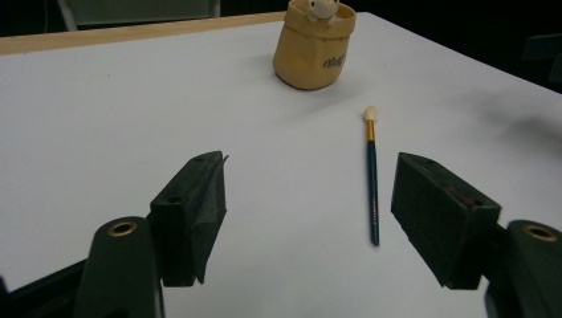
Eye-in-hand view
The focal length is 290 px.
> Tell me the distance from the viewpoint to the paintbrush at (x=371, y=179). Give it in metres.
about 0.232 metres
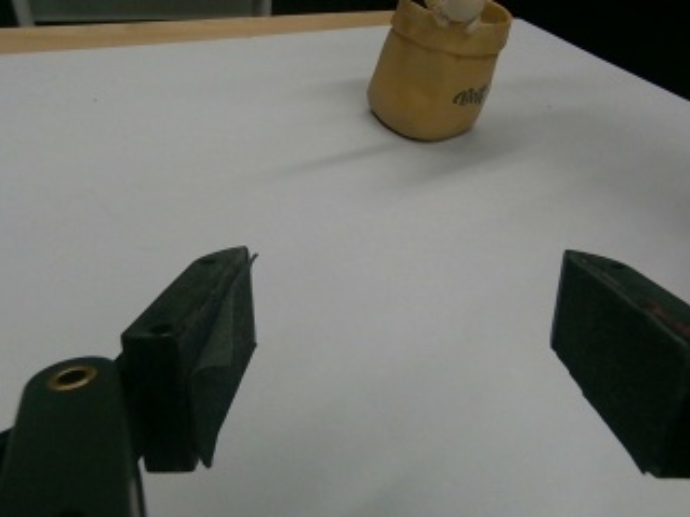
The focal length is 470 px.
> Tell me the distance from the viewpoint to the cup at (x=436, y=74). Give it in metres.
about 0.286 metres
